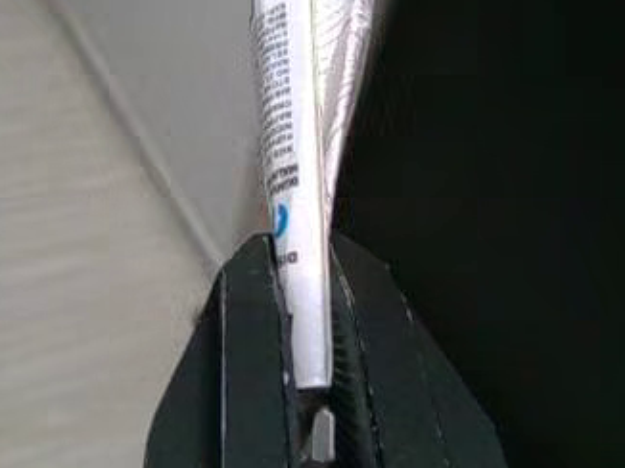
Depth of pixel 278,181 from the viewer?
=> 9.4 cm
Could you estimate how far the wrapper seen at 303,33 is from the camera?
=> 9.9 cm
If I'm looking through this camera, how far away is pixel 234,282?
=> 8.7 cm
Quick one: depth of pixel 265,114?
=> 9.9 cm
